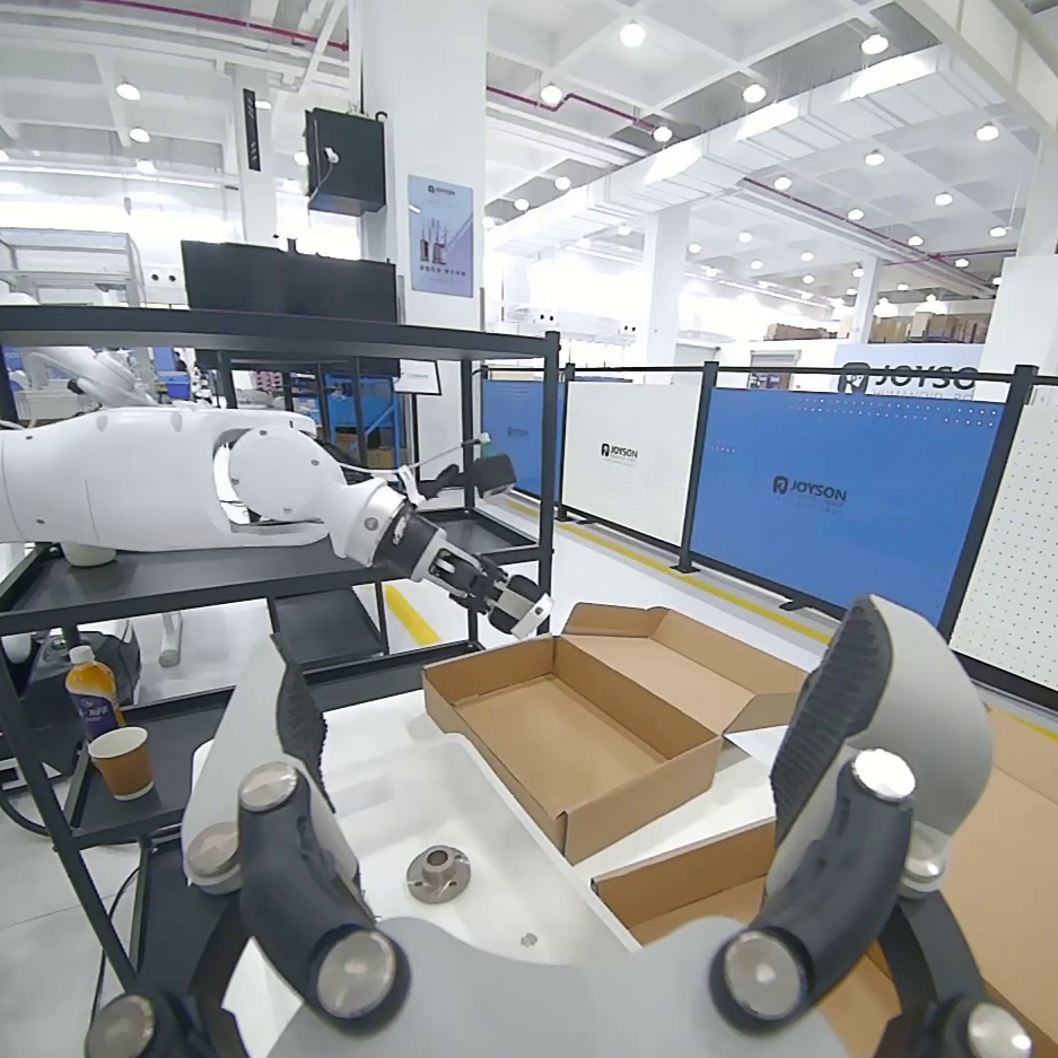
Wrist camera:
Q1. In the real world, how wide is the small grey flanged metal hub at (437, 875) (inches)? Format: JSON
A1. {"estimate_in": 2}

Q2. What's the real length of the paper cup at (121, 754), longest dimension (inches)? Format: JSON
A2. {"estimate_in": 4}

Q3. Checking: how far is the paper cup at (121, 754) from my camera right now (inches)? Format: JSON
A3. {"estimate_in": 29}

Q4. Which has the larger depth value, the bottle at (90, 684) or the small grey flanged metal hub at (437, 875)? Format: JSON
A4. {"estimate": "bottle"}

